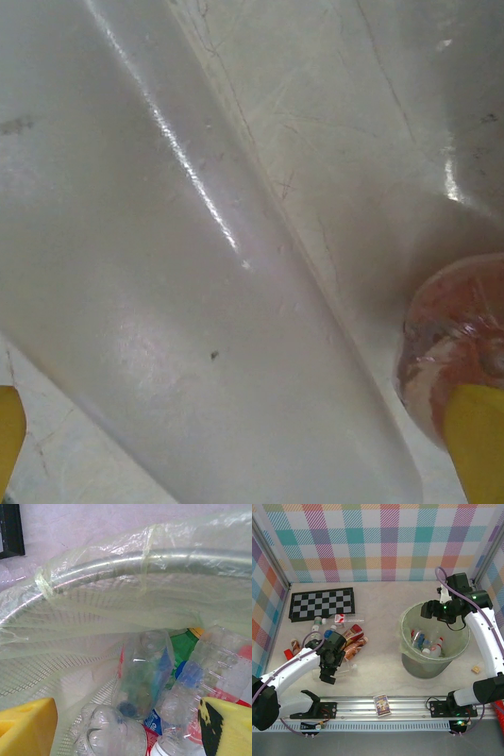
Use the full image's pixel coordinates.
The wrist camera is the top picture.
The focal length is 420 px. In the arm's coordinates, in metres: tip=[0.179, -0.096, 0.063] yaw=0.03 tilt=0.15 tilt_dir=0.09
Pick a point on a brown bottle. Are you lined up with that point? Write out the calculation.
Brown bottle: pixel (496, 350)
Where the gripper would land: (209, 299)
Offset right in the picture ~ 0.071 m
Offset up in the picture ~ 0.000 m
Picture right, in the arm's axes = (cos(yaw), sin(yaw)) = (cos(0.03), sin(0.03)) = (1.000, 0.030)
Picture up, in the arm's axes = (-sin(yaw), cos(yaw)) = (-0.030, 1.000)
Move = offset right * picture right + offset up * picture up = 0.071 * (1.000, 0.030) + 0.000 * (-0.030, 1.000) = (0.071, 0.002) m
New position = tip + move = (0.179, -0.096) + (0.071, 0.002) = (0.250, -0.094) m
Distance to move = sqrt(0.071**2 + 0.002**2) = 0.071 m
Lined up (within 0.02 m)? 0.071 >= 0.02, so no
